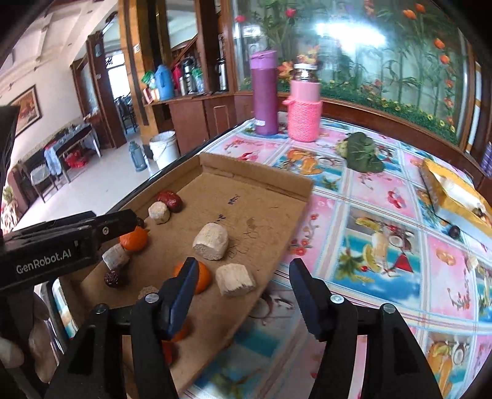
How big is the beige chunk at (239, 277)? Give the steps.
Physical size ≈ 3.2 cm
Edge pixels: (216, 283), (252, 275)
Size in the image = √((252 − 216)² + (283 − 275)²) = 37 px
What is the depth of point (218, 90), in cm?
135.7
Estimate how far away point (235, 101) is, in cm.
128.9
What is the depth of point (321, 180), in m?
0.290
